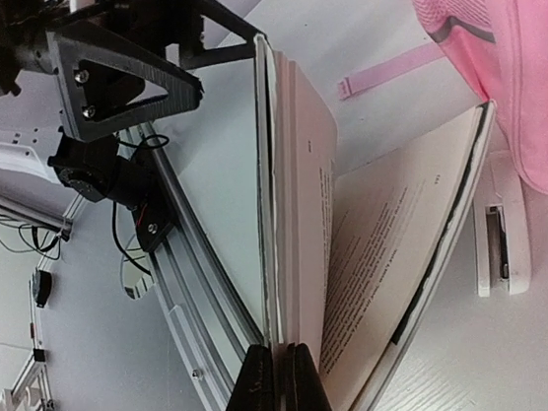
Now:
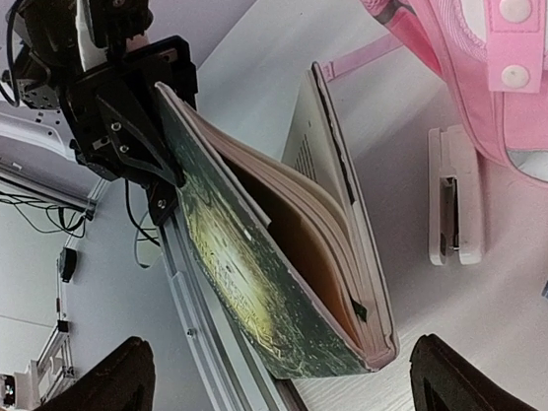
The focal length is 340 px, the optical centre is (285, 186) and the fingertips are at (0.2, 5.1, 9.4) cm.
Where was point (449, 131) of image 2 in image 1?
[491, 158]
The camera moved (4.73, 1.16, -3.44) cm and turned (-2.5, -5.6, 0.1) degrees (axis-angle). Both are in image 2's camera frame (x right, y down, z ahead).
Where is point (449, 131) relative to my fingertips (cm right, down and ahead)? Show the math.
Match in image 1: (491, 158)
Lens distortion: too large to triangulate
Estimated depth ≈ 23.6 cm
Right of the camera ≈ 12.5 cm
Down from the camera ≈ -4.2 cm
Offset = (right, down, depth) − fingertips = (12.5, -4.2, 23.6) − (0.2, 5.1, 9.4) = (12.3, -9.3, 14.2) cm
Is that point where the fingertips would close? no
